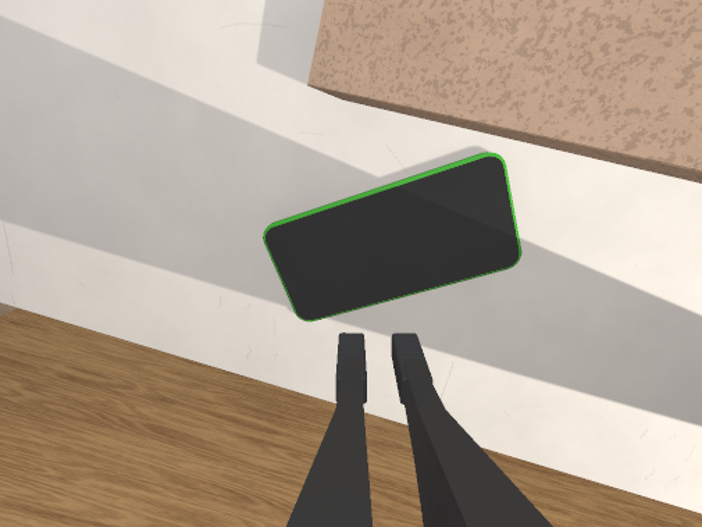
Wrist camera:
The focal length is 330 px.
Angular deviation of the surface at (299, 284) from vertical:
90 degrees
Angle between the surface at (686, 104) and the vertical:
57 degrees
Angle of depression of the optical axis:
69 degrees
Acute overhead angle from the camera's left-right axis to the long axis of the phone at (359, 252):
19 degrees
